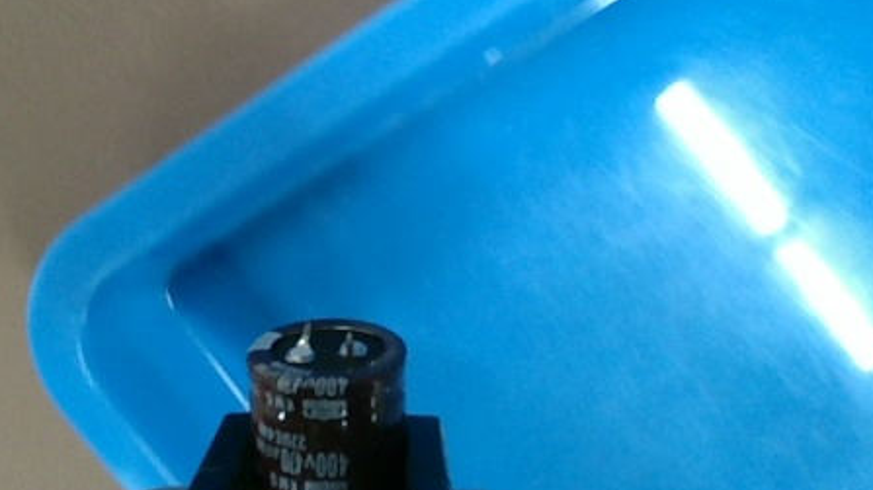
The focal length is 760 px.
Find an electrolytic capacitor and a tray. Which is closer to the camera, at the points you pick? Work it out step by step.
Electrolytic capacitor: pixel (325, 455), depth ≈ 13.0 cm
Tray: pixel (137, 307), depth ≈ 18.5 cm
Compare the depths: 13.0 < 18.5
Closer: electrolytic capacitor
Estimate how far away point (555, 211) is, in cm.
17.9
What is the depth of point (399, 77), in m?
0.145
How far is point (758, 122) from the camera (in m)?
0.170
